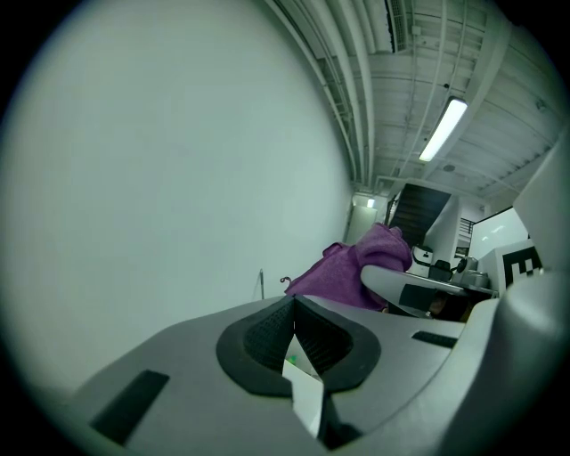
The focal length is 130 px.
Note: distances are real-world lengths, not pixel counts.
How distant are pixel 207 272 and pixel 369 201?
5.35 meters

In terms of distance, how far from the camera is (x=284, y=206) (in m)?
1.12

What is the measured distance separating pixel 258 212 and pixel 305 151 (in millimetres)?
785

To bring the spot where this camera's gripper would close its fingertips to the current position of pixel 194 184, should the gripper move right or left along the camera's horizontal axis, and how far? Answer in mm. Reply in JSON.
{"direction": "left", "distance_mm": 433}

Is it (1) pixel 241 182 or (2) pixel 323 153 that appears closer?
(1) pixel 241 182

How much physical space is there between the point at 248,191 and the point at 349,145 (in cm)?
205.7

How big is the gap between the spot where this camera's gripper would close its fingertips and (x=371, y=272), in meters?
0.08

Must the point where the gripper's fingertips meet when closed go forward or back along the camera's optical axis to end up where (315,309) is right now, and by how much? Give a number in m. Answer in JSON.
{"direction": "back", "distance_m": 0.028}

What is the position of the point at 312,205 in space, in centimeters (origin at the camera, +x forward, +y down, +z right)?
(158.7, -27.1, 26.1)

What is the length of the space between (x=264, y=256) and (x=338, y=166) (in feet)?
6.71

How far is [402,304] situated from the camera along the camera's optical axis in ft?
0.30

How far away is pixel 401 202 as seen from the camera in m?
3.42

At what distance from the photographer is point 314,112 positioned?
1185 millimetres

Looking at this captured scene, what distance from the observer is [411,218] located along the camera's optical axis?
3.49 meters

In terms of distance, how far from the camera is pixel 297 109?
95.5cm

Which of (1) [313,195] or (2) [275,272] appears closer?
(2) [275,272]

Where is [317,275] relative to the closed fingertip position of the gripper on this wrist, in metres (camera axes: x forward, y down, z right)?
(0.061, 0.010, 0.028)

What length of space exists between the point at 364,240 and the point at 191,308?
2.893ft

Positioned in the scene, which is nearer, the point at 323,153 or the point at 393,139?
the point at 323,153

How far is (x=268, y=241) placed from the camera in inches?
41.27

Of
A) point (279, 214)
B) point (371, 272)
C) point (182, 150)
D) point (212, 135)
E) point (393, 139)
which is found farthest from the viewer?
point (393, 139)

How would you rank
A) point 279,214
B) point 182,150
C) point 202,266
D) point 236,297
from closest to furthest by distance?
point 182,150 → point 202,266 → point 236,297 → point 279,214

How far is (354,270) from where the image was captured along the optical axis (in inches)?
5.77

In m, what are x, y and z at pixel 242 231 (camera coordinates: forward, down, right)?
(0.809, 0.020, -0.295)

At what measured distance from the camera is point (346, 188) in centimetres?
310.7

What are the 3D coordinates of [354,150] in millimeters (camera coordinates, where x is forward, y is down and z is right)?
(2254, -1487, 1243)

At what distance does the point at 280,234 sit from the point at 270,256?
202 millimetres
